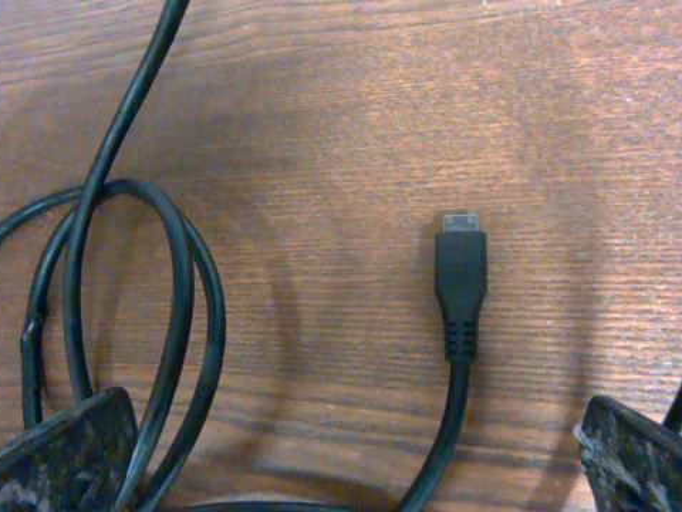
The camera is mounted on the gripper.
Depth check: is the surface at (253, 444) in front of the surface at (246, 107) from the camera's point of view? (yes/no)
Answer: yes
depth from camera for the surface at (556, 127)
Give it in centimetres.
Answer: That's 15 centimeters.
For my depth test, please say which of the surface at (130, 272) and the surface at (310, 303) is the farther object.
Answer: the surface at (130, 272)
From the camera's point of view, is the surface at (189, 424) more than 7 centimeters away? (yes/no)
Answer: yes
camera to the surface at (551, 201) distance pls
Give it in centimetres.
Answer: Roughly 14 centimeters from the viewpoint.
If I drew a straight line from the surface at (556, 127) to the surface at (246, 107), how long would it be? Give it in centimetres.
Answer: Close to 12 centimeters.
